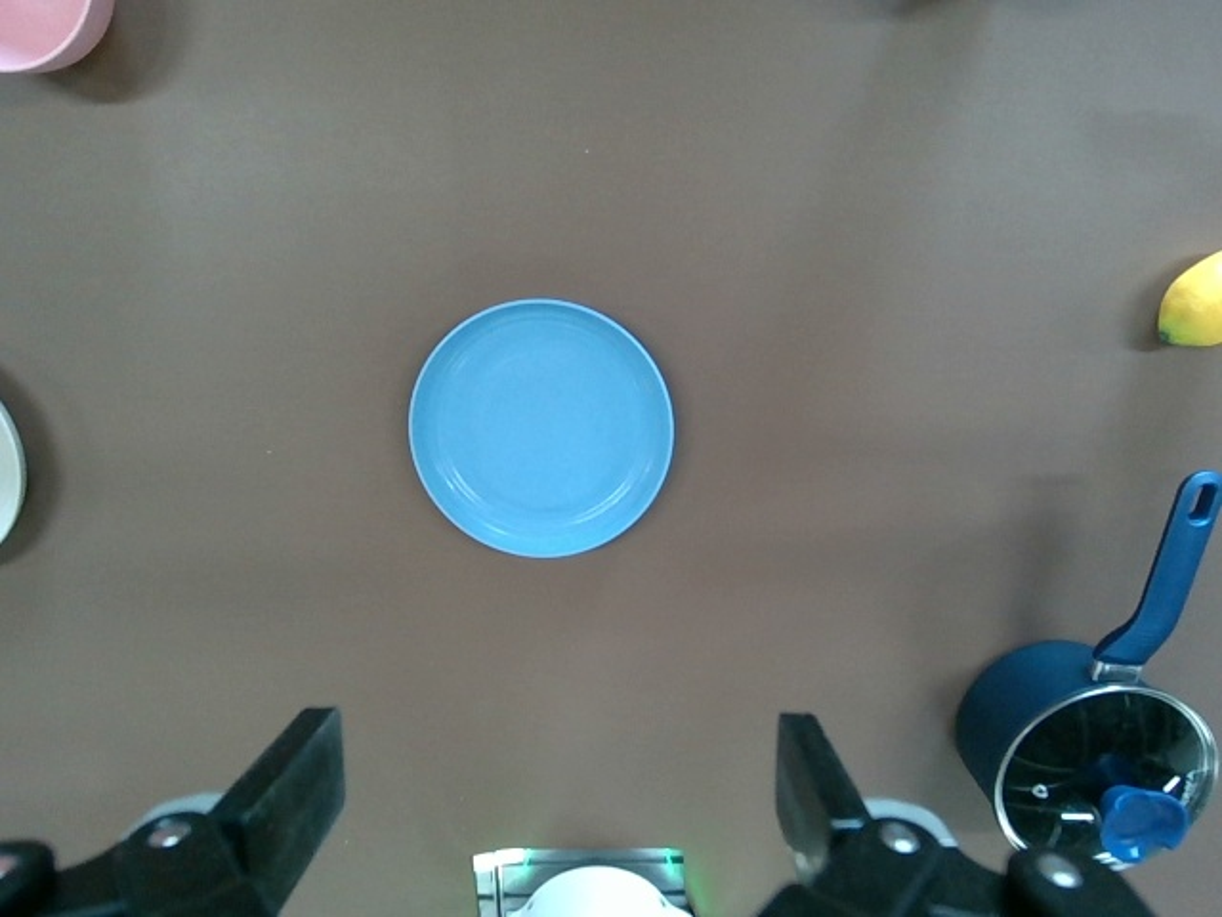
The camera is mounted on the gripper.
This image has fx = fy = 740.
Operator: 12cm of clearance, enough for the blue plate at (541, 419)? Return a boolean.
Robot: false
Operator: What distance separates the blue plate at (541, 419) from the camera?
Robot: 56.9cm
